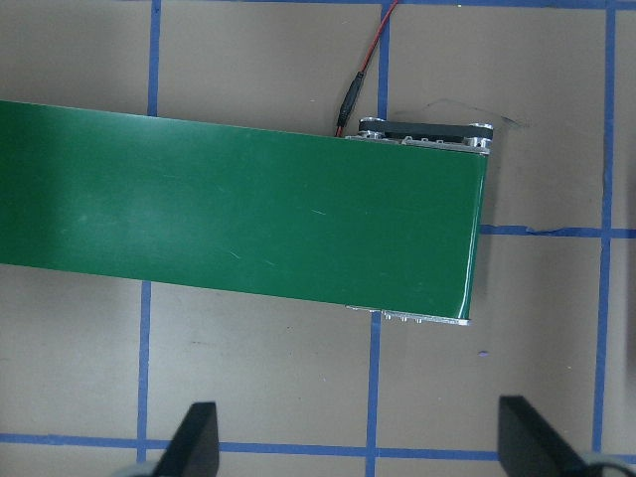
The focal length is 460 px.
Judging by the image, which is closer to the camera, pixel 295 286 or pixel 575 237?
pixel 295 286

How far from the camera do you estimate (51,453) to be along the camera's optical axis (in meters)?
0.490

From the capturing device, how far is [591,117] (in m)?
0.478

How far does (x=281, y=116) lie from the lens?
483mm

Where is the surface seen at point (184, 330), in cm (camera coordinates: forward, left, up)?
(48.6, 14.8, -10.1)

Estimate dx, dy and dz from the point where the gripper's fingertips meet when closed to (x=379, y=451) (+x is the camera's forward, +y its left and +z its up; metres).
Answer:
(0.326, -0.047, -0.169)

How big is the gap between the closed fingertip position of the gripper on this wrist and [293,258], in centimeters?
26.7

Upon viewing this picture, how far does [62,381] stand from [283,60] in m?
0.414

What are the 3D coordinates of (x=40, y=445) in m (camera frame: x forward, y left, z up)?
(0.490, 0.305, -0.226)

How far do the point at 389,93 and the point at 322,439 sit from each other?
1.218 feet

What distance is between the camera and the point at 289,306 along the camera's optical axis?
484mm

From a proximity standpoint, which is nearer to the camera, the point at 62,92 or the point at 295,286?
the point at 295,286

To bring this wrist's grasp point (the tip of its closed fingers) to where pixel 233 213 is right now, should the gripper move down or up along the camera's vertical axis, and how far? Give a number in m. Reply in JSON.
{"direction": "up", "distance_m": 0.081}

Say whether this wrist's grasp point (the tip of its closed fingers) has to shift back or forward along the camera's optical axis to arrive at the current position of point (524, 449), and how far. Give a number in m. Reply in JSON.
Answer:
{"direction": "back", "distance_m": 0.033}

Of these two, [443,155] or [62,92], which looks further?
[62,92]

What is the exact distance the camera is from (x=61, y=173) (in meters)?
0.423

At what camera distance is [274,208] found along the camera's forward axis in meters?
0.421

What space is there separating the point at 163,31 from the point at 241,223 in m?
0.233

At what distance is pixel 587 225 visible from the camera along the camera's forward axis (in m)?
0.479

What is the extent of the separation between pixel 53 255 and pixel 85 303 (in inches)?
3.31

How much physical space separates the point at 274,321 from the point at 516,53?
37.8cm

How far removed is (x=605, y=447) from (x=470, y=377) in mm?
162

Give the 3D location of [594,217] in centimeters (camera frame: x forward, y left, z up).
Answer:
(47.9, -28.3, 1.9)

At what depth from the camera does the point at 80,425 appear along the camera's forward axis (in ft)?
1.603

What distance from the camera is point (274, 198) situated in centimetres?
42.1
